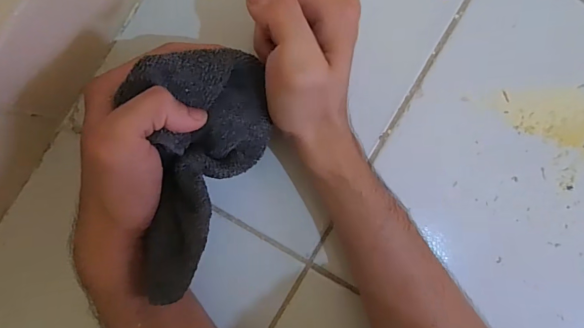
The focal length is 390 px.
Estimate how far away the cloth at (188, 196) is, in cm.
22.9
